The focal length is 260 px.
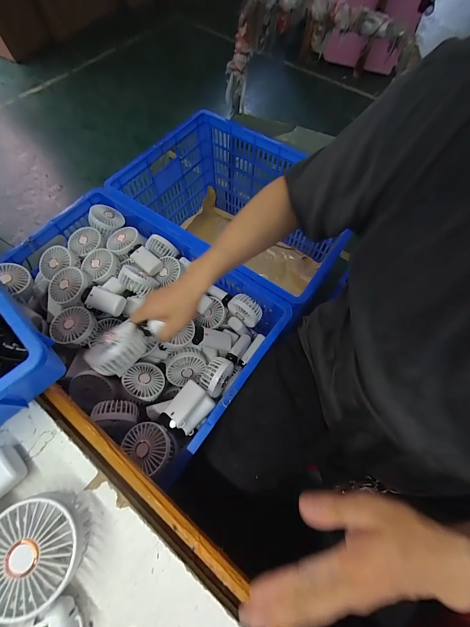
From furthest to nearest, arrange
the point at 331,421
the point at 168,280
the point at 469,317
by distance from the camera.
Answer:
the point at 168,280 → the point at 331,421 → the point at 469,317

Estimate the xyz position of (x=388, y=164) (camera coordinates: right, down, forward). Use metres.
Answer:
(0.130, -0.125, 0.219)

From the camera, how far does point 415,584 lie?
207 millimetres

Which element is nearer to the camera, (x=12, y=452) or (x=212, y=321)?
(x=12, y=452)

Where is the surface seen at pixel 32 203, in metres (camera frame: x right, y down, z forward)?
(-1.230, -0.669, 1.581)

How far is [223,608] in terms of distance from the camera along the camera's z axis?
0.248 meters

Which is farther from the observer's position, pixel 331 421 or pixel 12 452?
pixel 331 421

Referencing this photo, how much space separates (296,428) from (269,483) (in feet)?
0.404

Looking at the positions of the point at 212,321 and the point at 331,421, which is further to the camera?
the point at 212,321

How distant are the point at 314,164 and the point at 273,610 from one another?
0.435m

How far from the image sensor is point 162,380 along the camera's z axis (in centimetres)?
57.6

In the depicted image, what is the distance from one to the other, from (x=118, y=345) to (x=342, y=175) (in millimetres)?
359

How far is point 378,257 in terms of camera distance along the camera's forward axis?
0.271m

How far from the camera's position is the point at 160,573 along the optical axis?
257 millimetres

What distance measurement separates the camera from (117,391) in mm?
543

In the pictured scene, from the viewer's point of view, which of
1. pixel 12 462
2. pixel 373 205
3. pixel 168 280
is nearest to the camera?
pixel 373 205

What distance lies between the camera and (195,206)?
3.769 feet

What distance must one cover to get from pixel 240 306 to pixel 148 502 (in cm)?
41.3

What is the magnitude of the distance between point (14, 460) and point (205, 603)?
0.244 metres

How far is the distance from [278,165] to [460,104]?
894mm

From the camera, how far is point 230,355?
0.603m

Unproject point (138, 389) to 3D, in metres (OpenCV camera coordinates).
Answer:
(-0.202, 0.158, 0.545)

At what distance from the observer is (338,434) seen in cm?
40.9
